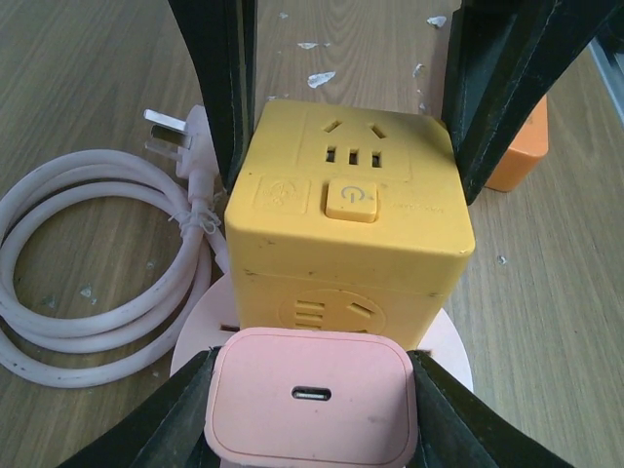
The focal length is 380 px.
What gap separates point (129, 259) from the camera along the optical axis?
17.9cm

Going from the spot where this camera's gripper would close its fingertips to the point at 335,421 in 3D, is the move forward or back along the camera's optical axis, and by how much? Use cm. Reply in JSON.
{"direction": "back", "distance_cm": 2.0}

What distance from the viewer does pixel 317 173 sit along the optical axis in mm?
100

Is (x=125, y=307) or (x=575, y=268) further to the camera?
(x=575, y=268)

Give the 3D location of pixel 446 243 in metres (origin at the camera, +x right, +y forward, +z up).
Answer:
(0.031, 0.087, -0.001)

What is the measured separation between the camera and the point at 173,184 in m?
0.186

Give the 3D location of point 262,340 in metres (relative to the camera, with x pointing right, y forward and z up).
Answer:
(-0.010, 0.084, -0.022)

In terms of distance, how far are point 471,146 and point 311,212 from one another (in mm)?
50

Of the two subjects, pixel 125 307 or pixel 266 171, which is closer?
pixel 266 171

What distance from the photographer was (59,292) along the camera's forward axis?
168 millimetres

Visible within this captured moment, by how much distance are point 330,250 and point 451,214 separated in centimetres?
3.1

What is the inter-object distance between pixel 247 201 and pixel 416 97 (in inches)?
7.84

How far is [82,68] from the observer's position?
9.18 inches

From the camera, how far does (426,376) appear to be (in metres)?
0.074

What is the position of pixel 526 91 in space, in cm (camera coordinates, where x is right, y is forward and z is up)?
(5.2, 9.1, 3.5)

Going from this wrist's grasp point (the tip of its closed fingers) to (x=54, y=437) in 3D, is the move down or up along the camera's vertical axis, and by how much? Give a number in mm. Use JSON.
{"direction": "down", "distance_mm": 41}

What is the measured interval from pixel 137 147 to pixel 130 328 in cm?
10.3

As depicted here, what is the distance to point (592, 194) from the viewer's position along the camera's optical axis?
226mm

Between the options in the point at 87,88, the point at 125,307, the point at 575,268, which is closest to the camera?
the point at 125,307

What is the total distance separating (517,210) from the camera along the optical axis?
8.47 inches

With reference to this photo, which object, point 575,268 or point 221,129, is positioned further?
point 575,268

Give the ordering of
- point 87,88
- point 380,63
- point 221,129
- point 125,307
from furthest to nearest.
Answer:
point 380,63, point 87,88, point 125,307, point 221,129

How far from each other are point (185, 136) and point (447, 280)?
0.452ft

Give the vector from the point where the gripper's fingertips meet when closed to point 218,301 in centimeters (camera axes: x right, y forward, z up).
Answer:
(-3.5, 4.9, 1.0)

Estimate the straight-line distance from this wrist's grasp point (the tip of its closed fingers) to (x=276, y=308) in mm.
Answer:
22

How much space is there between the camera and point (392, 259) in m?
0.089
